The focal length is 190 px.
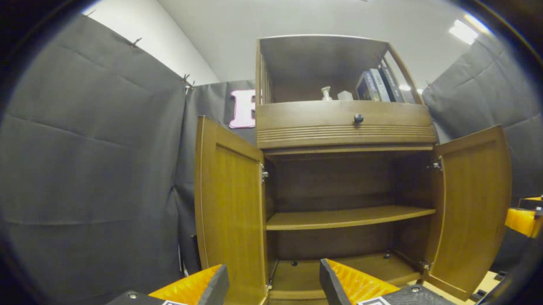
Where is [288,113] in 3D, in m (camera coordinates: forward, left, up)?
(0.555, -0.053, 0.135)

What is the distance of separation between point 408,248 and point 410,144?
1.664 ft

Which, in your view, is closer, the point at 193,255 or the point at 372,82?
the point at 372,82

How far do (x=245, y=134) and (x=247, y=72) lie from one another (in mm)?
2456

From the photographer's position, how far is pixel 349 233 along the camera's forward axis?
759mm

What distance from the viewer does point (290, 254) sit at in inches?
30.32

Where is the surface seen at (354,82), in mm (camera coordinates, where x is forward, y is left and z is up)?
(980, -492, 490)

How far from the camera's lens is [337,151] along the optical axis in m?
0.498

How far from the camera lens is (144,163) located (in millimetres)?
833

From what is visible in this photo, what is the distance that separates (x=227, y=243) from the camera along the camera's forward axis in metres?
0.268

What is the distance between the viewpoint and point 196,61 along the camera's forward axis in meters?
2.400

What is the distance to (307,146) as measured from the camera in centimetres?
51.2

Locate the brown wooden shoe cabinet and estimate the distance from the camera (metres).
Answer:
[345,128], 0.510 metres

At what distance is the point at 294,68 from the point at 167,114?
0.863 m

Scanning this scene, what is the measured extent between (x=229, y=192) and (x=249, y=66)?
317.4cm

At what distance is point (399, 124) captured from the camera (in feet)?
1.602

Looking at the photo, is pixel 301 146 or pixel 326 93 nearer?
pixel 301 146

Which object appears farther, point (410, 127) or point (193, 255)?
point (193, 255)

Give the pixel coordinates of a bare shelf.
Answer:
(347, 216)
